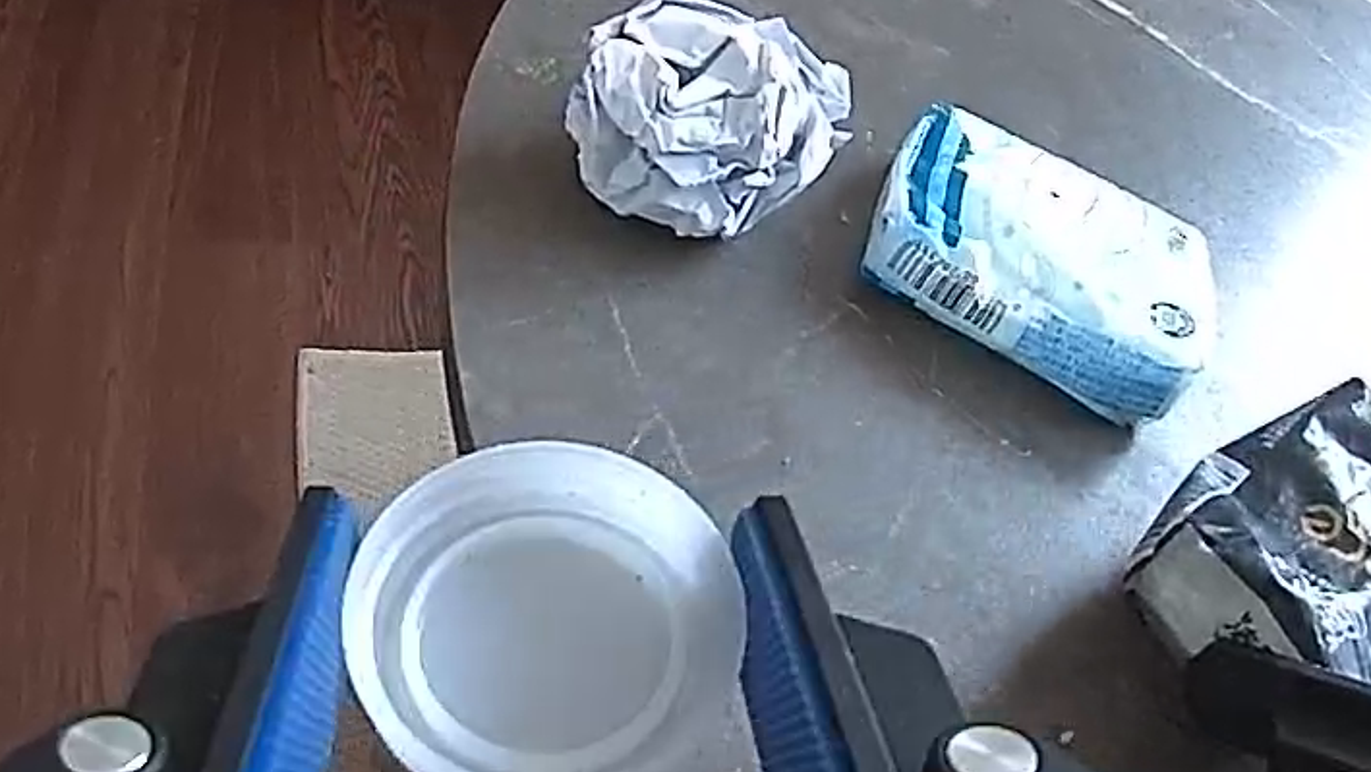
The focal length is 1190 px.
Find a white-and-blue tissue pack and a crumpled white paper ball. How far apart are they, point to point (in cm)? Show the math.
White-and-blue tissue pack: pixel (1047, 260), depth ≈ 22.2 cm
Crumpled white paper ball: pixel (708, 115), depth ≈ 21.9 cm
Offset in the image plane ≈ 7.5 cm
Depth offset = 22.2 - 21.9 = 0.3 cm
Distance = sqrt(offset in the image plane^2 + depth offset^2) = sqrt(7.5^2 + 0.3^2) = 7.5 cm
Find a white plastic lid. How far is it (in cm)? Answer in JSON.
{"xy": [544, 656], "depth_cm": 11.7}
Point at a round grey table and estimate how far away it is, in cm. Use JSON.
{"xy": [1037, 28], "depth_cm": 32.9}
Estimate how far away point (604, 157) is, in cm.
22.5
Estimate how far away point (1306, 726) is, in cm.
13.6
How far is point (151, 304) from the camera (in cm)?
85.6
